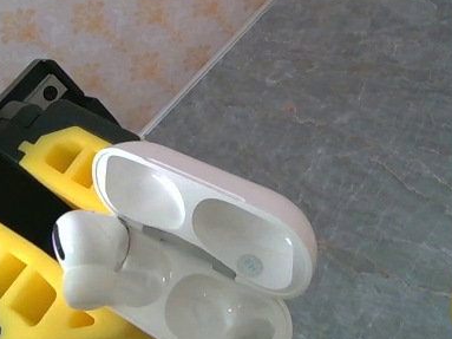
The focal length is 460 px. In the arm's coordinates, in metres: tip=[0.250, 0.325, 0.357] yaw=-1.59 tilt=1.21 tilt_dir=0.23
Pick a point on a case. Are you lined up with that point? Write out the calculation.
Case: pixel (194, 271)
Where the gripper would land if it went straight down: (254, 302)
Error right in the picture ≈ -0.013 m
Error up in the picture ≈ 0.008 m
Picture right, in the arm's axes = (cos(yaw), sin(yaw)) = (cos(-1.59), sin(-1.59)) = (-0.019, -1.000)
Picture up, in the arm's axes = (-sin(yaw), cos(yaw)) = (1.000, -0.019)
Move = error right · picture right + error up · picture up = -0.013 · (-0.019, -1.000) + 0.008 · (1.000, -0.019) = (0.008, 0.013) m
New position = tip + move = (0.250, 0.325) + (0.008, 0.013) = (0.258, 0.338) m
Distance to move = √(0.008² + 0.013²) = 0.015 m
Lined up (within 0.02 m)? 0.015 < 0.02, so yes
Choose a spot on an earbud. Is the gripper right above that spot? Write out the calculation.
Earbud: pixel (87, 260)
Where the gripper would land if it went straight down: (254, 302)
Error right in the picture ≈ -0.030 m
Error up in the picture ≈ 0.008 m
Picture right, in the arm's axes = (cos(yaw), sin(yaw)) = (cos(-1.59), sin(-1.59)) = (-0.019, -1.000)
Picture up, in the arm's axes = (-sin(yaw), cos(yaw)) = (1.000, -0.019)
Move = error right · picture right + error up · picture up = -0.030 · (-0.019, -1.000) + 0.008 · (1.000, -0.019) = (0.009, 0.030) m
New position = tip + move = (0.250, 0.325) + (0.009, 0.030) = (0.259, 0.355) m
Distance to move = √(0.009² + 0.030²) = 0.031 m
Lined up (within 0.02 m)? 0.031 ≥ 0.02, so no
